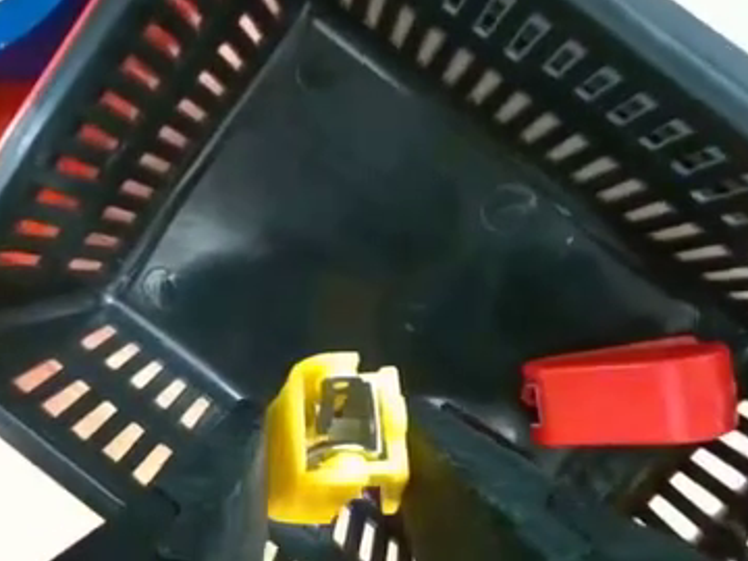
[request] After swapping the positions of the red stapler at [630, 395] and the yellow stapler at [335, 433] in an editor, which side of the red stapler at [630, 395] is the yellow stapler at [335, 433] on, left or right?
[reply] Right.
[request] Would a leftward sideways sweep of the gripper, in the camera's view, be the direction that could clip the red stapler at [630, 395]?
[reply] No.
